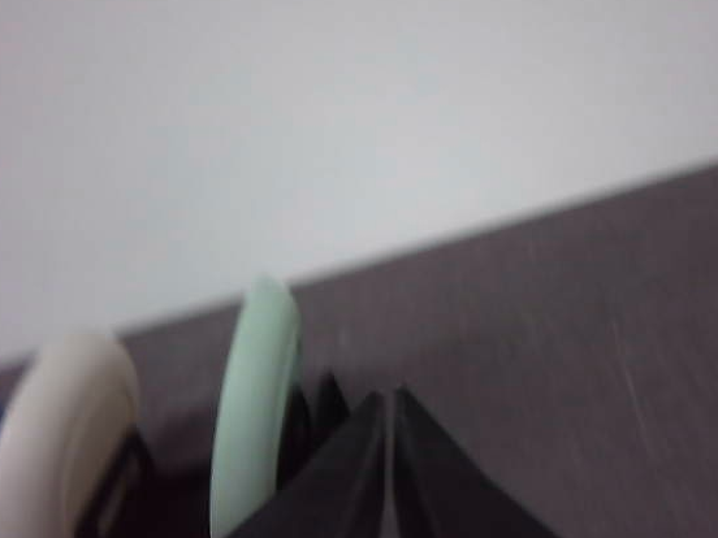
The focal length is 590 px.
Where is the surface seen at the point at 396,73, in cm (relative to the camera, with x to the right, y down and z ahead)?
(4.4, -23.0, 69.2)

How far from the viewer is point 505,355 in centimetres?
54.3

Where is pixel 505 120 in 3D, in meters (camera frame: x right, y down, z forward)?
(0.180, -0.183, 0.715)

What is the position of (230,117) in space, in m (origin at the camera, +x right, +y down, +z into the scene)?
(-0.154, -0.182, 0.718)

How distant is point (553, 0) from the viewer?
0.65m

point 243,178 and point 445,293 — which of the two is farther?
point 243,178

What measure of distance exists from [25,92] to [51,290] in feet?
0.89

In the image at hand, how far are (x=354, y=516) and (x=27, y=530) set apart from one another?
13.97 inches

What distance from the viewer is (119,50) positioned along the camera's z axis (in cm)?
68.6

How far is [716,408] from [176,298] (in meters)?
0.67

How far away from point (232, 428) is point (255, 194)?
1.575 feet

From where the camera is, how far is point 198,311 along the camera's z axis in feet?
2.77

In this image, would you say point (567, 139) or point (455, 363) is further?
point (567, 139)

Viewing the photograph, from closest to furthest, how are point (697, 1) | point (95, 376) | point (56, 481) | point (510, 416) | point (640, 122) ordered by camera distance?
point (56, 481) → point (95, 376) → point (510, 416) → point (697, 1) → point (640, 122)

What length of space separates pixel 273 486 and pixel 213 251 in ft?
1.63

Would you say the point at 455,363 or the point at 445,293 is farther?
the point at 445,293

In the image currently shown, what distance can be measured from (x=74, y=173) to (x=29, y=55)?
0.14 meters

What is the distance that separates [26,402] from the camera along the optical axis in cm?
36.6

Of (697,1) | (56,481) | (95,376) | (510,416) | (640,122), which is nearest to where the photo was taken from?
(56,481)

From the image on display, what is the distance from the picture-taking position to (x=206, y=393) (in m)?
0.66

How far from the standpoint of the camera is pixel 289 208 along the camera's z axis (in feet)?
2.54

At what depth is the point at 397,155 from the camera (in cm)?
73.8

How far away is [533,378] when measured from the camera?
503 mm
